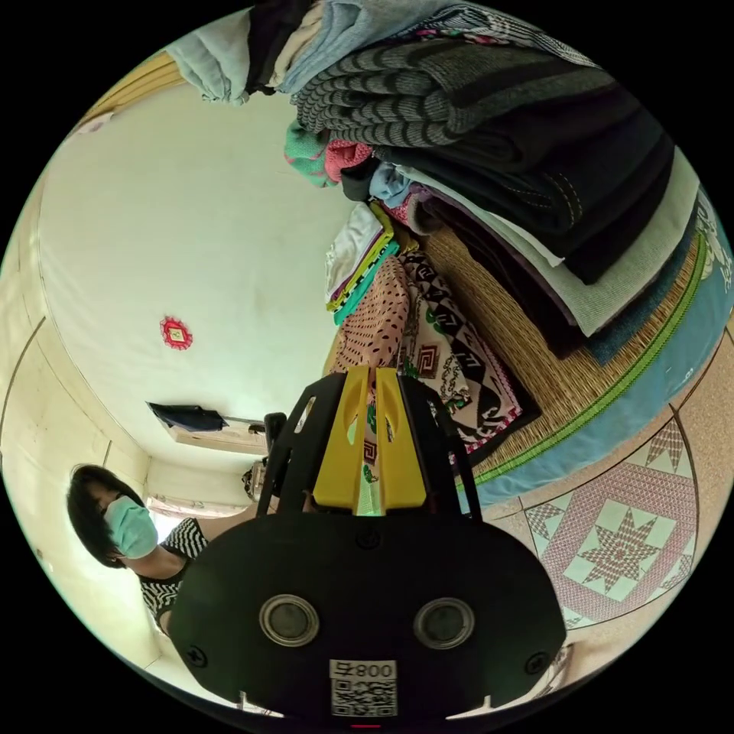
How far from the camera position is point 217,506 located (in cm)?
241.5

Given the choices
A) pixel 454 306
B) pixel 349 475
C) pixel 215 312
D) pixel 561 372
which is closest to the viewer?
pixel 349 475

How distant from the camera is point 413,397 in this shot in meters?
0.10

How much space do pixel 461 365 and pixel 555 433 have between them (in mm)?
129

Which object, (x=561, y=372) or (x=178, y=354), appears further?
(x=178, y=354)

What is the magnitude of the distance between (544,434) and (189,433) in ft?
9.86

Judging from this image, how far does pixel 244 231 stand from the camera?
670 mm

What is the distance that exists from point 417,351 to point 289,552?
0.22 meters

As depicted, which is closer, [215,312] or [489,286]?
[489,286]

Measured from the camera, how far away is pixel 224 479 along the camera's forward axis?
2724mm

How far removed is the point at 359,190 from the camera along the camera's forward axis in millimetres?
464

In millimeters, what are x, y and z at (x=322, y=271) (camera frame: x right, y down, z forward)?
(-217, -464, 898)

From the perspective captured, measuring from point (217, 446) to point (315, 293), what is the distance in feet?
8.09

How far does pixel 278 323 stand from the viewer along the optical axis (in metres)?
1.07

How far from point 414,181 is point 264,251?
73.6 cm

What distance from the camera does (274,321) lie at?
1.06m

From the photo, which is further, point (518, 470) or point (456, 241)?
point (456, 241)

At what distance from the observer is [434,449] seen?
73mm

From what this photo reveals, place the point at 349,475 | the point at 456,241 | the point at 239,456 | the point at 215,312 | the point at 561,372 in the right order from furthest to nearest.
the point at 239,456 → the point at 215,312 → the point at 456,241 → the point at 561,372 → the point at 349,475

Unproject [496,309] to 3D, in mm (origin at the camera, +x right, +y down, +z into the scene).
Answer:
(177, -89, 261)

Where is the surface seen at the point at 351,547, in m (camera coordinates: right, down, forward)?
(-0.005, 0.042, 0.042)

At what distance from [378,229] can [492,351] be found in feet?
1.21

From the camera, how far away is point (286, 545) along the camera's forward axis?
0.04 meters
